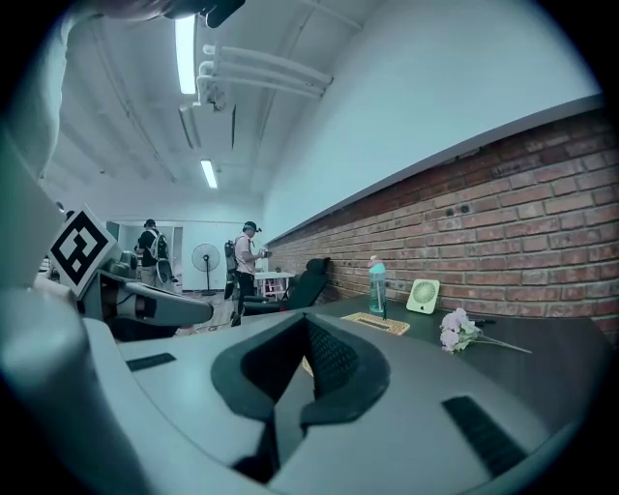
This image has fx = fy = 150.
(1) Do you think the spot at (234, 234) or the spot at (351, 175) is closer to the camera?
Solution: the spot at (351, 175)
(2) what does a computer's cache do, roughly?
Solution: It keeps recently or often used data somewhere quick to reach so it doesn't have to be fetched from slower storage each time.
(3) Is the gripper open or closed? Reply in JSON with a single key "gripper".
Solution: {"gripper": "open"}
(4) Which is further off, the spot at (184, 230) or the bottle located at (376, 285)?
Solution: the spot at (184, 230)
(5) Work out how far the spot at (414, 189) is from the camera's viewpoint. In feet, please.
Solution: 2.2 ft
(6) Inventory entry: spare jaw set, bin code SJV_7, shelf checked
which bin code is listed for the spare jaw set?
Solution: The spare jaw set is listed under bin code SJV_7.
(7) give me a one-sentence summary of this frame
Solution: A fisheye view past a gripper shows a dark tabletop with a bottle, a small pale green device and some flowers beside a wall, with people and a fan further back in the room.
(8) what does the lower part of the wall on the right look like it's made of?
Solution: Reddish brick
